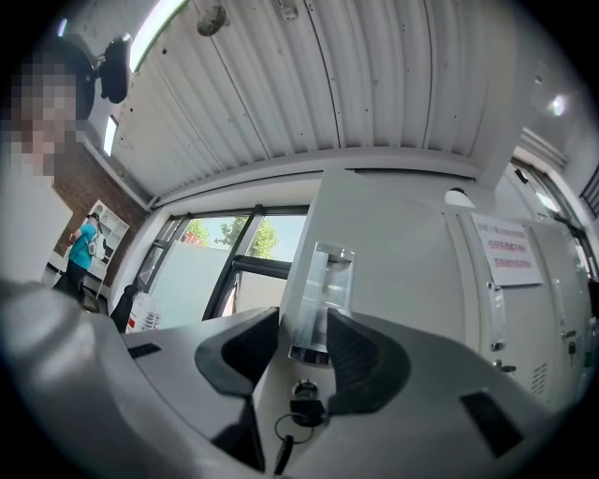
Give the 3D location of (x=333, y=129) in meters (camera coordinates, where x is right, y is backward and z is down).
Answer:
(0.267, -0.989, -0.917)

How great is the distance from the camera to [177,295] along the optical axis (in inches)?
53.07

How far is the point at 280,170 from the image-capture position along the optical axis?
1244 millimetres

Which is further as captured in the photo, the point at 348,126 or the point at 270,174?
the point at 270,174

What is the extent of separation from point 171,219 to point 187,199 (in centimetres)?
127.2

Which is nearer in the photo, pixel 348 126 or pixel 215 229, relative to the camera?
pixel 348 126

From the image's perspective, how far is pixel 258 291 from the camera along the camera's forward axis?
3.751 ft

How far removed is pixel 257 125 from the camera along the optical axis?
1.07 m

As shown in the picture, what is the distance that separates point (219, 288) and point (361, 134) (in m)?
1.78

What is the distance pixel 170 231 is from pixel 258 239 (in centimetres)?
240.8

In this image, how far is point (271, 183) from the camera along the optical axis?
4.191 ft

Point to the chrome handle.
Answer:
(320, 294)

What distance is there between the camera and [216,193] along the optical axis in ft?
5.17

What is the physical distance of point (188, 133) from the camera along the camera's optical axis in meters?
1.16

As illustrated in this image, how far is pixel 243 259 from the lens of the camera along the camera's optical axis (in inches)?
47.21

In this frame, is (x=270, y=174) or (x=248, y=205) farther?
(x=248, y=205)

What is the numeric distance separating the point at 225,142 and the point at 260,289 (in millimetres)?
1580

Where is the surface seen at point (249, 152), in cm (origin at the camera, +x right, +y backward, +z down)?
(-56.2, -133.4, -94.6)
